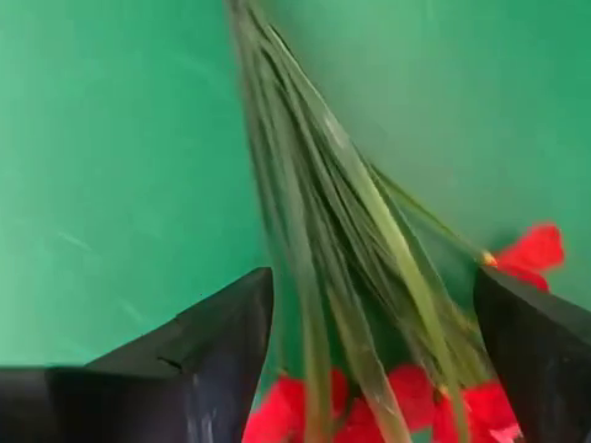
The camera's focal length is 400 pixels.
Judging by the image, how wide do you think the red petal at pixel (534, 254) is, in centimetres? That'd be about 1.1 centimetres.
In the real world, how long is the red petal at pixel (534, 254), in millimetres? Roughly 20 millimetres at its longest.
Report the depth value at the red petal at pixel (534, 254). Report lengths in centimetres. Around 11.8 centimetres.
